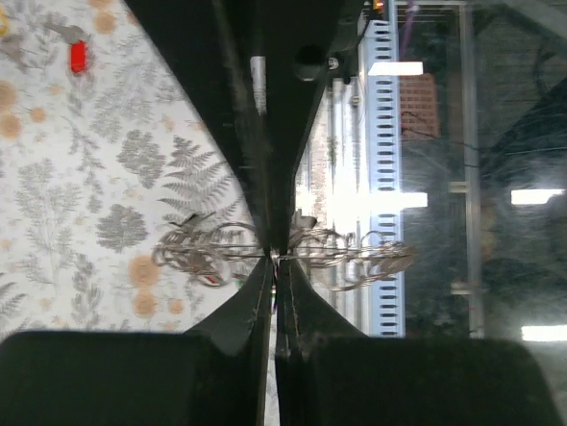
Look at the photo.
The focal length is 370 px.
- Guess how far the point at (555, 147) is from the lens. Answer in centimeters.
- It's about 46.5 cm away.
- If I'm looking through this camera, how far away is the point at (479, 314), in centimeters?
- The point at (479, 314) sits about 45.1 cm away.
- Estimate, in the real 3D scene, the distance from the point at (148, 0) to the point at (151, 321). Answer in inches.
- I get 17.0 in.
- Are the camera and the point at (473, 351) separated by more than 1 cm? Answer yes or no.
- yes
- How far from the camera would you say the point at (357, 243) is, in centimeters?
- Somewhere near 45.6 cm.
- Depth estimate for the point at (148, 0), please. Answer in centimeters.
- 7.8 cm.
